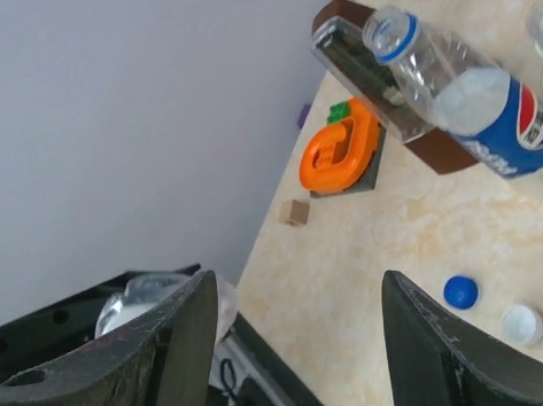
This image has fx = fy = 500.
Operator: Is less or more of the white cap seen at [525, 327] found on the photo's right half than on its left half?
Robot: more
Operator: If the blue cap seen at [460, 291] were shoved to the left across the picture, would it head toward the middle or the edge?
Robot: the middle
